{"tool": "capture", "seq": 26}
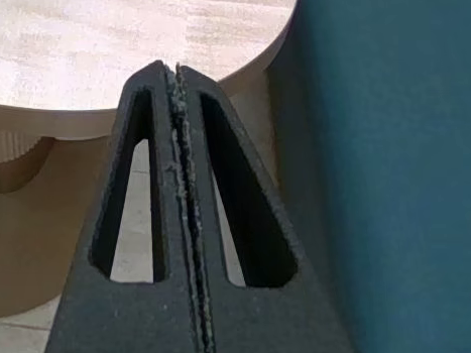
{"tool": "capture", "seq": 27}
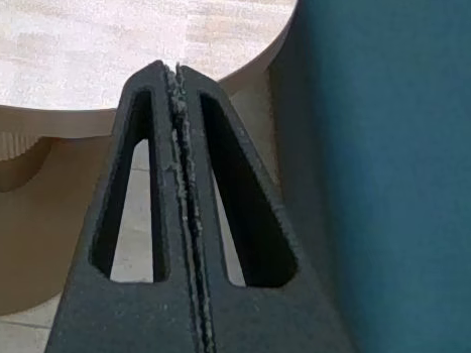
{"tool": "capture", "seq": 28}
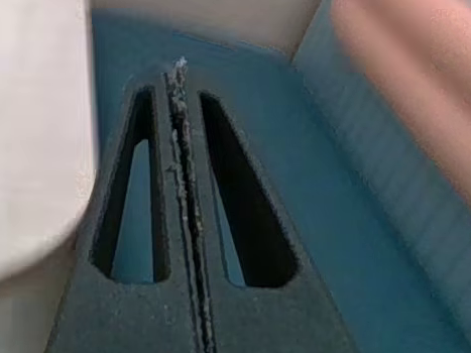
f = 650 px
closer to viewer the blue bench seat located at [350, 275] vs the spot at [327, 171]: the blue bench seat located at [350, 275]
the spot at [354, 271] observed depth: 99.0 cm
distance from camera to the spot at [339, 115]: 140.5 cm
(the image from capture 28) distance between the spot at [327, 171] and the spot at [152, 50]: 44.7 cm
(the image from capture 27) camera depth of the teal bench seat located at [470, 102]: 80.0 cm
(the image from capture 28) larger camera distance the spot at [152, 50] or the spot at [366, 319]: the spot at [152, 50]
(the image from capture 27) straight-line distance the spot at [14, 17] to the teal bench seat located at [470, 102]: 60.2 cm
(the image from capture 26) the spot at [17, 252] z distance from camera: 97.2 cm
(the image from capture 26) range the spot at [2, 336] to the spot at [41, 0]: 68.1 cm
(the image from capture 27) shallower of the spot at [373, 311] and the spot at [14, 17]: the spot at [14, 17]
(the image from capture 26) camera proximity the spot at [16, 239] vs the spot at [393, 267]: the spot at [393, 267]
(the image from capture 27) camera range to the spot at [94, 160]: 110.7 cm
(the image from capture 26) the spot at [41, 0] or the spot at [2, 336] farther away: the spot at [2, 336]
